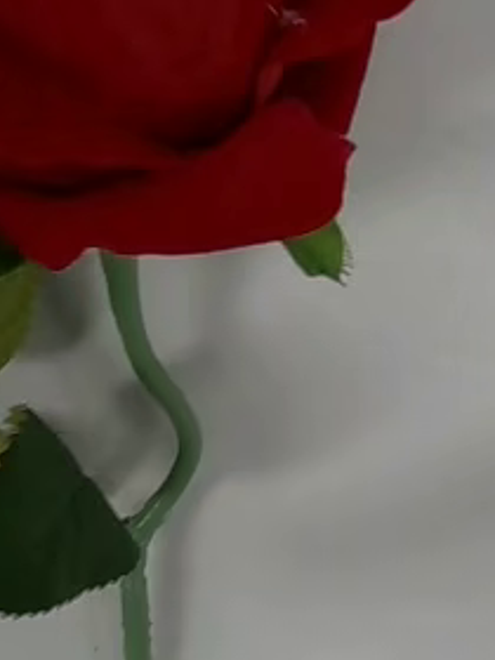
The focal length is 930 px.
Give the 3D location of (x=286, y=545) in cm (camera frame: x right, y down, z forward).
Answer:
(0.8, 4.5, 18.9)

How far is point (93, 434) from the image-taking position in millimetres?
179

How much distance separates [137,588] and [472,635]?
7.3 centimetres

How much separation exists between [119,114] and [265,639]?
13.9 centimetres

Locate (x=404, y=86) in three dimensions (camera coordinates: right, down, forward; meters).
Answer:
(0.025, -0.039, 0.152)

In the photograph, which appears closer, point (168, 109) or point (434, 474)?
point (168, 109)

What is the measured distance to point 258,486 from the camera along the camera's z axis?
18.3 cm

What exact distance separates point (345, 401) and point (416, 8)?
0.070 meters

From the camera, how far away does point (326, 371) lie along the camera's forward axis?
173 mm

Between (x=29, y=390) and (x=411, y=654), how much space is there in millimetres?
101

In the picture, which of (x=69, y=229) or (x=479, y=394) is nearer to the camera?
(x=69, y=229)

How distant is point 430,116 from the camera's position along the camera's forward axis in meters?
0.154

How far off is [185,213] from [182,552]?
4.34 inches

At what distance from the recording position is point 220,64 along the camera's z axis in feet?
0.305

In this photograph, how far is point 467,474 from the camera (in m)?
0.181

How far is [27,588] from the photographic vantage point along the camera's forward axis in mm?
122

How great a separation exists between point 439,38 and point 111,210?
76mm

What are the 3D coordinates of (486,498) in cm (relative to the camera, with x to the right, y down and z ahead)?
(4.7, 3.4, 18.3)

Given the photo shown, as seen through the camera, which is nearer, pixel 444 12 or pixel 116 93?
pixel 116 93

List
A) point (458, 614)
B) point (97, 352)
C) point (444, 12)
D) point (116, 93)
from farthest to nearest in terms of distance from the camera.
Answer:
1. point (458, 614)
2. point (97, 352)
3. point (444, 12)
4. point (116, 93)

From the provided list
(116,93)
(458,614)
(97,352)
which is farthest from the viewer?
(458,614)

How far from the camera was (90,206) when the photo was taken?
96 mm

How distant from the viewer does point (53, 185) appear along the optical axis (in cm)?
9.8
